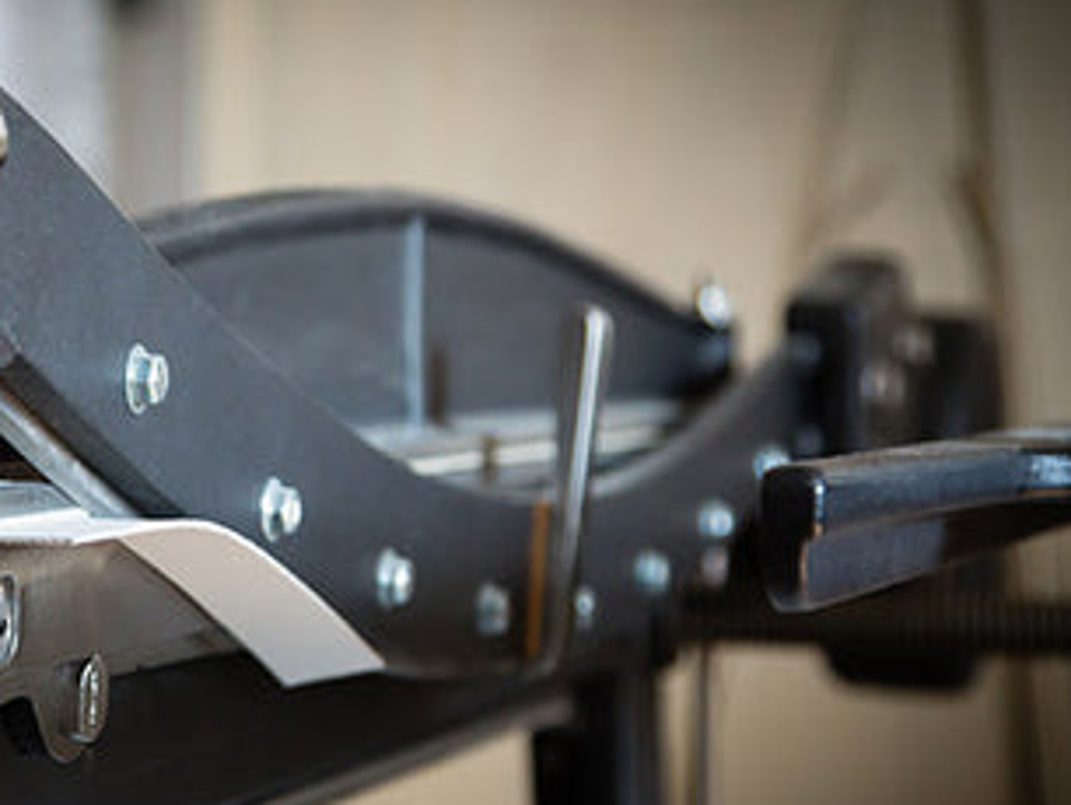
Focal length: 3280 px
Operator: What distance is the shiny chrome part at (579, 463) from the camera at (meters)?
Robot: 1.040
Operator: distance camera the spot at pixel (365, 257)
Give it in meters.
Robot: 1.053
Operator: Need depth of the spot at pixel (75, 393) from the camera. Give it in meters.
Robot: 0.755
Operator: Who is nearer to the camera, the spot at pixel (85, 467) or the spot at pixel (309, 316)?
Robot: spot at pixel (85, 467)
